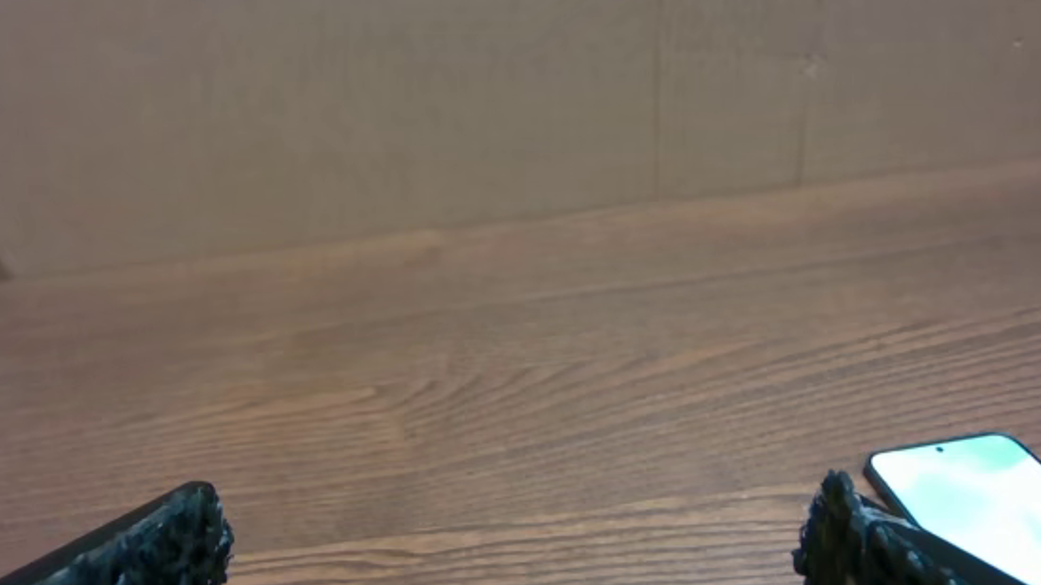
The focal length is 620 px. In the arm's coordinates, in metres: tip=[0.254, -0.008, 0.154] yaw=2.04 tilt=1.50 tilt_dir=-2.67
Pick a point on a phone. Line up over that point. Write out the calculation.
Phone: at (972, 487)
Where the gripper would land: below the picture
Gap right in the picture: about 0.191 m
Gap up in the picture: about 0.132 m
Picture right, in the arm's axes = (cos(yaw), sin(yaw)) = (cos(2.04), sin(2.04)) = (-0.452, 0.892)
Picture up, in the arm's axes = (-sin(yaw), cos(yaw)) = (-0.892, -0.452)
Move = gap right * picture right + gap up * picture up = 0.191 * (-0.452, 0.892) + 0.132 * (-0.892, -0.452) = (-0.204, 0.111) m
Goal = tip + move = (0.254, -0.008) + (-0.204, 0.111) = (0.050, 0.103) m
Length of the move = sqrt((-0.204)^2 + 0.111^2) = 0.232 m
Lined up already (within 0.02 m)? 0.232 >= 0.02, so no
